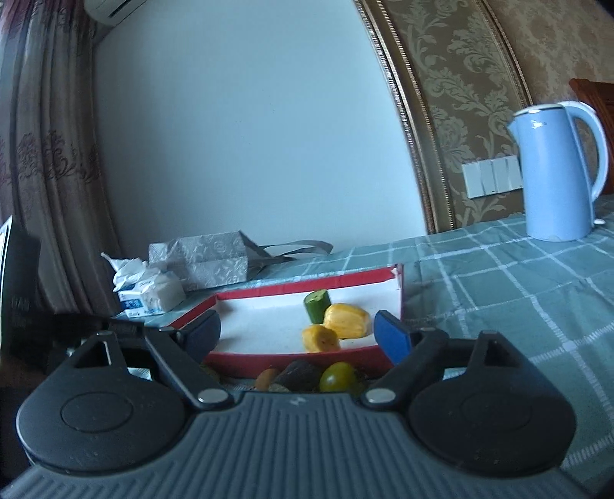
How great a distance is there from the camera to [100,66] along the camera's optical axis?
3.300 ft

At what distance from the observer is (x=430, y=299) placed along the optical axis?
12.74 inches

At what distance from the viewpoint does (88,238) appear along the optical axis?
0.921 meters

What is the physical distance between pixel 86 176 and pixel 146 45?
65.3 cm

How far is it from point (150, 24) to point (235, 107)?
71.6cm

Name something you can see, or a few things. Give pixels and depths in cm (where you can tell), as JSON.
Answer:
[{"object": "green cucumber chunk", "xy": [317, 305], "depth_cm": 34.1}, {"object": "grey bag", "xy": [209, 261], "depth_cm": 64.3}, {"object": "bench", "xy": [499, 292], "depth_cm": 27.4}, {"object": "blue kettle", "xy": [557, 173]}, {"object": "tissue pack", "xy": [148, 294], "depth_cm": 54.0}, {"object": "green tomato", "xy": [338, 377], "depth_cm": 19.2}]

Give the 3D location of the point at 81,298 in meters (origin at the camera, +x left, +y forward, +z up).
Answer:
(0.827, 0.854, -0.207)

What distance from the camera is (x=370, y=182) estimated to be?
0.774m

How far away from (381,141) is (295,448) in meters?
0.800

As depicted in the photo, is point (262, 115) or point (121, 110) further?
point (121, 110)

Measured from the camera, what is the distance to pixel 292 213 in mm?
871

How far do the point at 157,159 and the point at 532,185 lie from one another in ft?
3.835

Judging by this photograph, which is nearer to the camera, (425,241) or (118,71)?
(425,241)

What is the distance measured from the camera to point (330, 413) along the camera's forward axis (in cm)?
5.1

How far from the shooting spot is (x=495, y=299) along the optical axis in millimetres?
264

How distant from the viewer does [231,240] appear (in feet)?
2.042

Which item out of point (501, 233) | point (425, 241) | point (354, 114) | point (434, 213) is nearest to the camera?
point (501, 233)

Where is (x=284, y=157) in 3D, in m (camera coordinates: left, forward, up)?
(0.035, 0.837, 0.264)
